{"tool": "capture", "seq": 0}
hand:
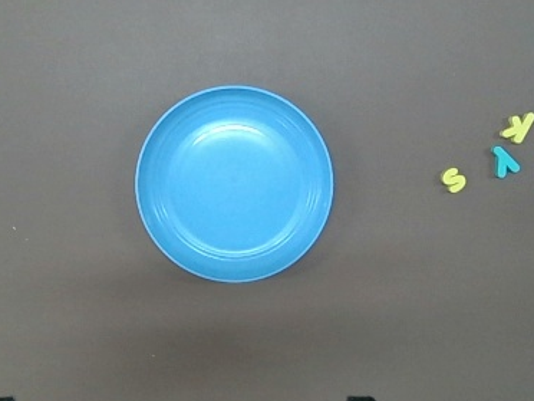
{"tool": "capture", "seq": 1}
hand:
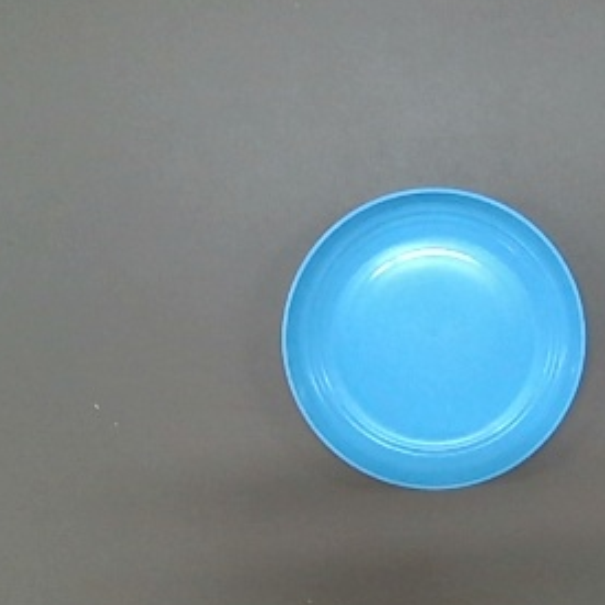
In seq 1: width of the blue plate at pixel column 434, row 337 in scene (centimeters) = 19.7
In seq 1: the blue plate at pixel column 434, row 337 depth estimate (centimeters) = 56.8
